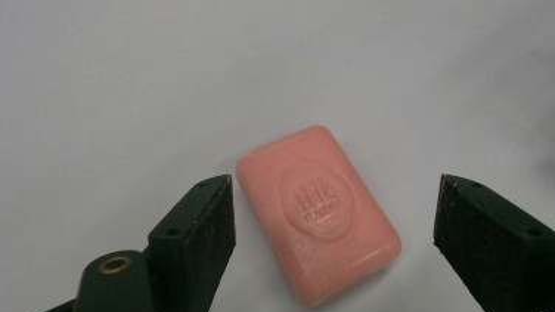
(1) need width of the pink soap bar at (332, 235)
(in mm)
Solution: 50 mm
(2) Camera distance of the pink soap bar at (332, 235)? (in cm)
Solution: 14 cm
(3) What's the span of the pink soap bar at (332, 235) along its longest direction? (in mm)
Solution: 75 mm
